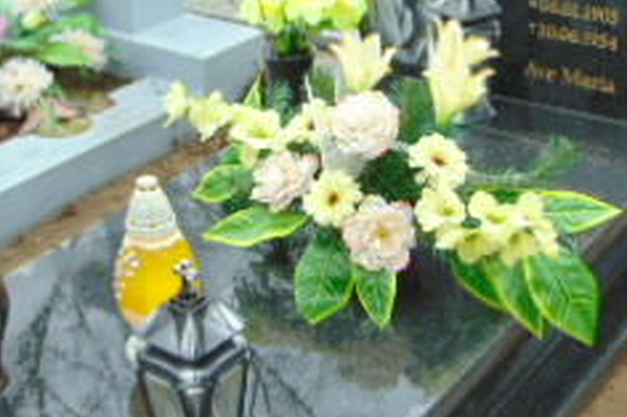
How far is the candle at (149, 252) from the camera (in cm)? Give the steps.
Edges: (159, 180), (130, 329)
True span ≈ 22.6 cm
Span in pixels = √((159 − 130)² + (329 − 180)²) = 152 px
Focal length ≈ 1230 px
Depth = focal length × true span ÷ span in pixels = 1230 × 22.6 ÷ 152 = 182.9 cm
